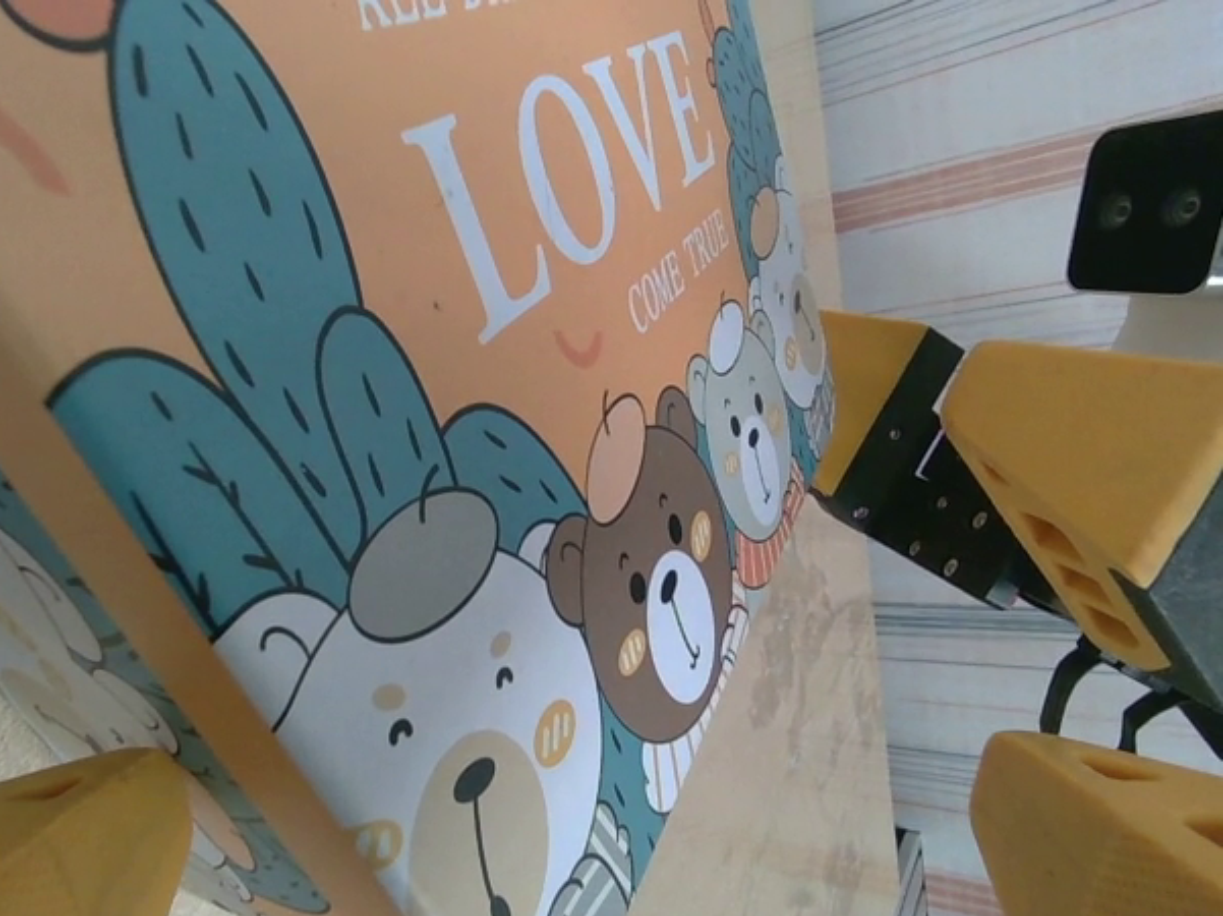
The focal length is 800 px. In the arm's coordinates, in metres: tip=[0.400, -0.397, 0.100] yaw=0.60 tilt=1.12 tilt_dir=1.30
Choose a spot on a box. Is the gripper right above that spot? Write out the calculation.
Box: at (432, 408)
Where the gripper would land: (549, 770)
Error right in the picture ≈ -0.023 m
Error up in the picture ≈ 0.039 m
Picture right, in the arm's axes = (cos(yaw), sin(yaw)) = (cos(0.60), sin(0.60)) = (0.825, 0.565)
Picture up, in the arm's axes = (-sin(yaw), cos(yaw)) = (-0.565, 0.825)
Move = error right × picture right + error up × picture up = -0.023 × (0.825, 0.565) + 0.039 × (-0.565, 0.825) = (-0.041, 0.019) m
New position = tip + move = (0.400, -0.397) + (-0.041, 0.019) = (0.359, -0.378) m
Distance to move = √((-0.041)² + 0.019²) = 0.045 m
Lined up (within 0.02 m)? 0.045 ≥ 0.02, so no
